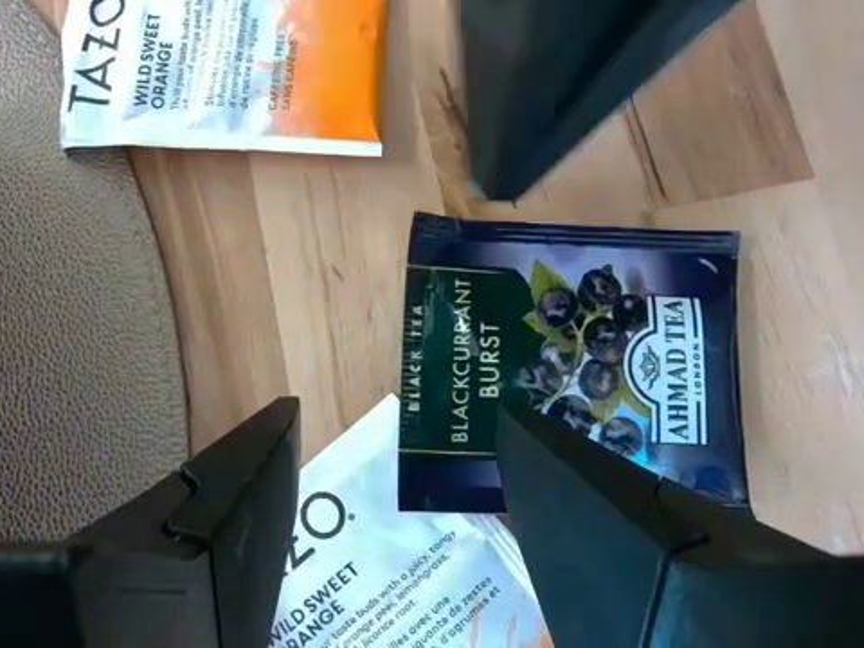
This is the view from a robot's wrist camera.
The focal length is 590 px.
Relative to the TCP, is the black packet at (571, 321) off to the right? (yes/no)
Yes.
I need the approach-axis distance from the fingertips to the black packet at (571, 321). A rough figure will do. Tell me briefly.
Roughly 3 cm ahead of the tips.
